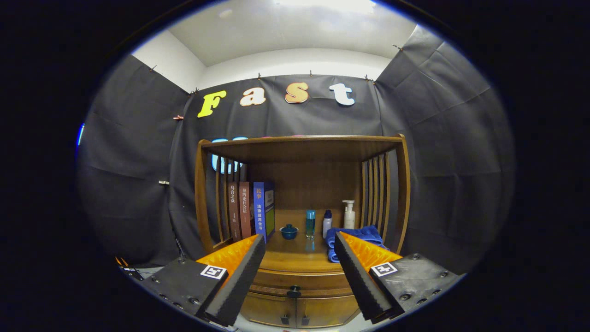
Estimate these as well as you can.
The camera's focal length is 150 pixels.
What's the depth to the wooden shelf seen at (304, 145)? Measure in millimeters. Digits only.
388
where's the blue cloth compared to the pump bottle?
the blue cloth is on the shelf in front of the pump bottle.
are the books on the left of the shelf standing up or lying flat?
standing up
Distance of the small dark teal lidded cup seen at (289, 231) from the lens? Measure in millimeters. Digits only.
543
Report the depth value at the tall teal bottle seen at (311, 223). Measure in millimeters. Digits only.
558
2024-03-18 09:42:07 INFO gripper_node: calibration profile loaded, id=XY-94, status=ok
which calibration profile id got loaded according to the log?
XY-94
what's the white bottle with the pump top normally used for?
dispensing soap or lotion
